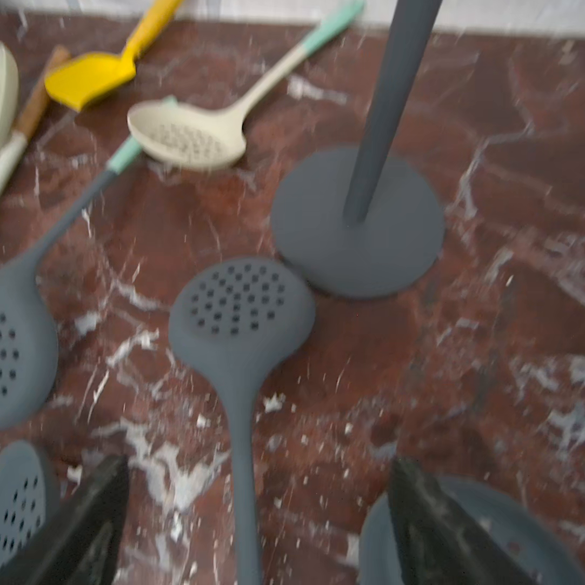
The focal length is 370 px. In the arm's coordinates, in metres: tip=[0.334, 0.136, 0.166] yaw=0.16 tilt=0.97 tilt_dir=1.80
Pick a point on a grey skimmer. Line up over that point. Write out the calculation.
Grey skimmer: pixel (242, 306)
Where the gripper would land: (282, 476)
Offset right in the image ~ -0.022 m
Offset up in the image ~ 0.091 m
Image right, in the arm's axes = (cos(yaw), sin(yaw)) = (cos(0.16), sin(0.16)) = (0.987, 0.159)
Image up, in the arm's axes = (-sin(yaw), cos(yaw)) = (-0.159, 0.987)
Move = offset right * image right + offset up * image up = -0.022 * (0.987, 0.159) + 0.091 * (-0.159, 0.987) = (-0.036, 0.086) m
Target = tip + move = (0.334, 0.136) + (-0.036, 0.086) = (0.298, 0.222) m
Length of the move = sqrt((-0.036)**2 + 0.086**2) = 0.093 m
Already lined up (within 0.02 m)? 0.093 >= 0.02, so no
